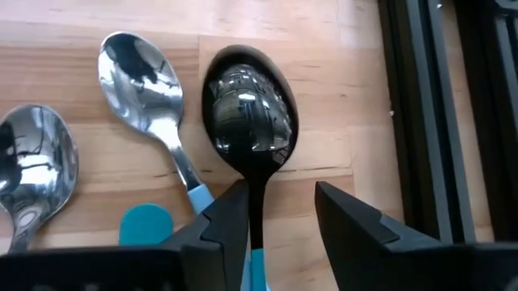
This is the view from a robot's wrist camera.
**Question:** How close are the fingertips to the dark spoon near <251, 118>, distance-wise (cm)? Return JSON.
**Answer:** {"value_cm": 3.4}

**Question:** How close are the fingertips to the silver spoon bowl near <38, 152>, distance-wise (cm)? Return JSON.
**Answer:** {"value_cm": 9.6}

